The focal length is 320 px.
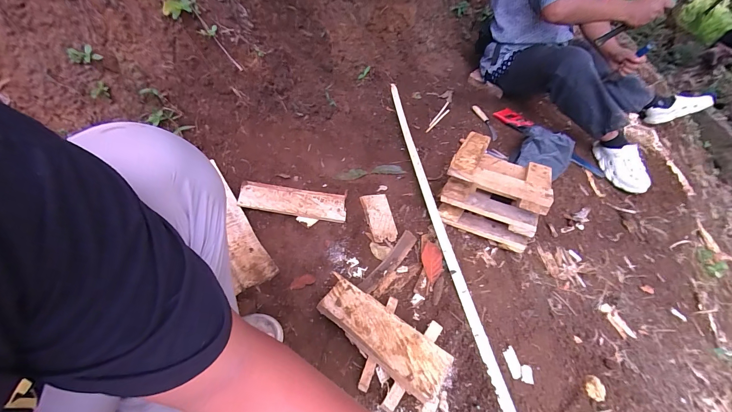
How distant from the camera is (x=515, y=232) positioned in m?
0.79

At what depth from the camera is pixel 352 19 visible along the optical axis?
1145 mm

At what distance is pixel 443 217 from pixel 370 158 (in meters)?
0.32

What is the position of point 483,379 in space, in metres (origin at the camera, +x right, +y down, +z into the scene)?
(0.235, 0.345, 0.628)

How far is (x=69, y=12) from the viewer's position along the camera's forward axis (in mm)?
715

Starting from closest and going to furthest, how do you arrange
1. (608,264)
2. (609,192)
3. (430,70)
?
(608,264) → (609,192) → (430,70)

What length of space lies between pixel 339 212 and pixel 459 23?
3.979 ft

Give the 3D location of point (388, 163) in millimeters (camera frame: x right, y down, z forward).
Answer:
(75, -137, 1031)

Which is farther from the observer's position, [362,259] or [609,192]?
[609,192]

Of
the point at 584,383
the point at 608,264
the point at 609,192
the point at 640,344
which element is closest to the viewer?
the point at 584,383

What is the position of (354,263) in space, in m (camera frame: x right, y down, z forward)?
(-0.027, 0.142, 0.778)

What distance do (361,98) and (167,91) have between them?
2.071 ft

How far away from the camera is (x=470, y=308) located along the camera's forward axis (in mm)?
713

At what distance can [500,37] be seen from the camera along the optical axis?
1.24m

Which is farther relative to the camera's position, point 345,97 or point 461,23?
point 461,23

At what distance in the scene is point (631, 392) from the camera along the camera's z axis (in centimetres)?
67.5

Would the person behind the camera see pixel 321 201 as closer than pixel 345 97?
Yes

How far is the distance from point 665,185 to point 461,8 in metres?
1.14

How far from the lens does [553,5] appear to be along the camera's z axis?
38.30 inches

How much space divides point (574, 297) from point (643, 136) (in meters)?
1.05

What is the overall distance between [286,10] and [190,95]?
1.448 feet

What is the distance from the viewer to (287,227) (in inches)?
33.45

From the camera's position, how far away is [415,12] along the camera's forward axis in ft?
4.27
